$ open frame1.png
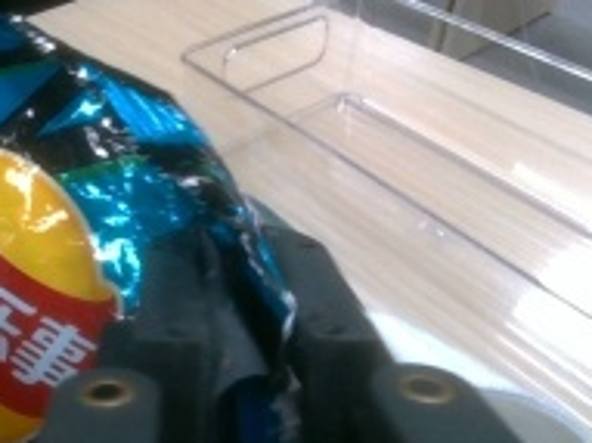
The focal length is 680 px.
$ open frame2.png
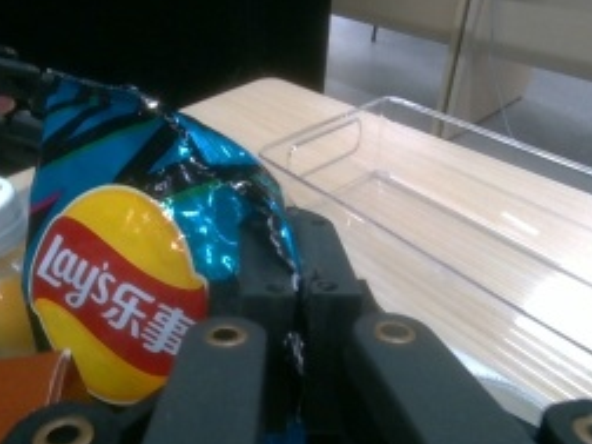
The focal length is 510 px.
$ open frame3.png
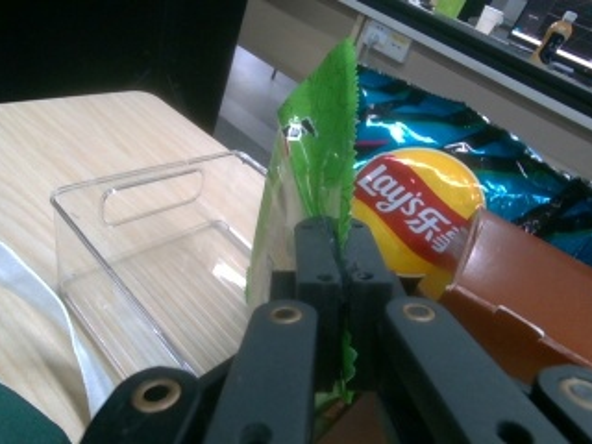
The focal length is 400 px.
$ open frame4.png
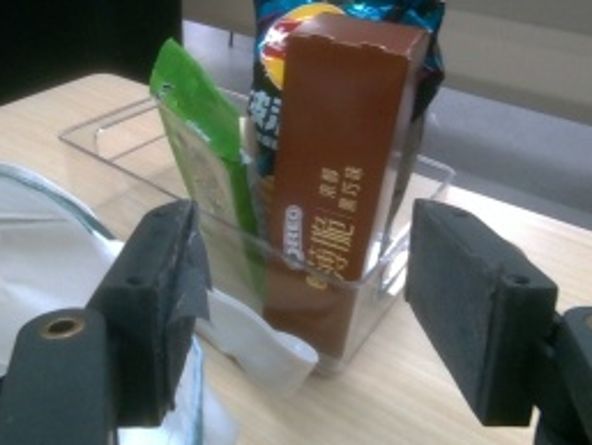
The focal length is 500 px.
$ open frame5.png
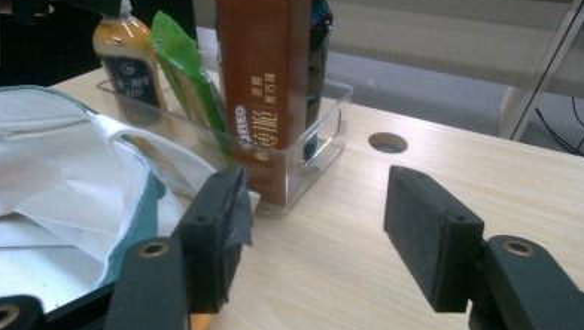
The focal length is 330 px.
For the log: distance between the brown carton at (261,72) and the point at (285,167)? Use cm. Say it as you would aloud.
eight centimetres
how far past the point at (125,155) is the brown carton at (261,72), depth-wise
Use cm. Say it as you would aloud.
eight centimetres
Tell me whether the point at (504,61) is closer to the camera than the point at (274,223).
no
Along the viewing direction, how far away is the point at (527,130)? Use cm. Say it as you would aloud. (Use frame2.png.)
one hundred ninety-three centimetres
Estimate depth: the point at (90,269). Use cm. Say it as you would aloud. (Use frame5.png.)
twenty-five centimetres
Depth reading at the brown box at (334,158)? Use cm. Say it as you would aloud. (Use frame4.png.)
twenty-three centimetres
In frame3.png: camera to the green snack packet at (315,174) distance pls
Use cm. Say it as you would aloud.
twelve centimetres
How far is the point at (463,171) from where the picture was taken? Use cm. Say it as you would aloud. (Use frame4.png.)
one hundred eighty-one centimetres
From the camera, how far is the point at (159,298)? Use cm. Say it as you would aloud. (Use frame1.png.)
eight centimetres
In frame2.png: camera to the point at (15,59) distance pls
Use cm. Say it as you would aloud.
twenty-nine centimetres
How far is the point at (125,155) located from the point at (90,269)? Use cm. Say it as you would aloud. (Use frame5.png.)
sixteen centimetres
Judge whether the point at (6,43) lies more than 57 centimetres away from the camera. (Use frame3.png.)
yes
